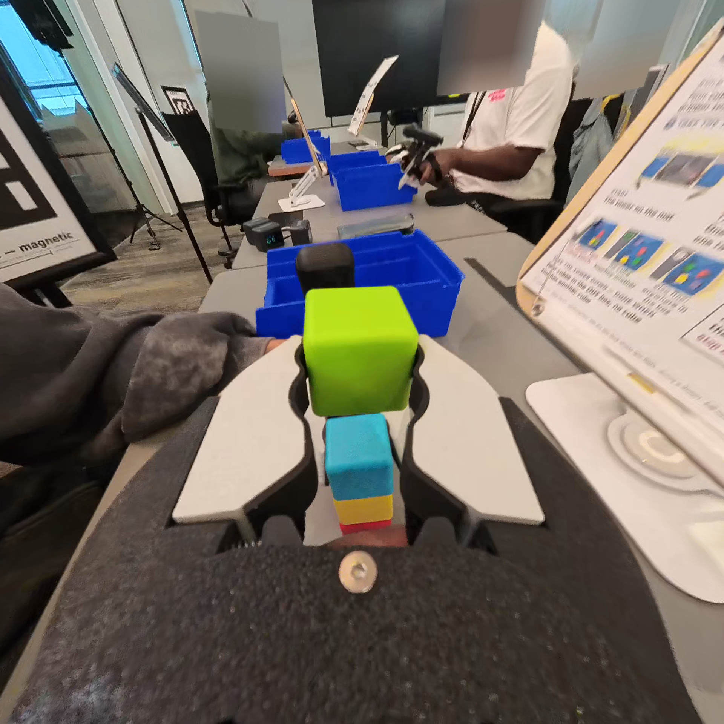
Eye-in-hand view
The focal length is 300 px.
Question: Depth to the point at (303, 52), please. Tell me briefly.
Answer: That's 3.69 metres.

Question: Depth to the point at (93, 134), please. Tell me briefly.
Answer: That's 3.19 metres.

Question: Depth to the point at (237, 411), please. Tell me briefly.
Answer: That's 0.09 metres.

Question: Depth to the green cube @ (358, 348), please. Tell me briefly.
Answer: That's 0.11 metres.

Question: Depth to the point at (410, 12), please. Tell me briefly.
Answer: That's 2.80 metres.

Question: Depth to the point at (69, 12), please. Tell me briefly.
Answer: That's 3.17 metres.

Question: What's the camera depth reading for the point at (185, 487)? Tell me briefly.
Answer: Looks like 0.07 metres.

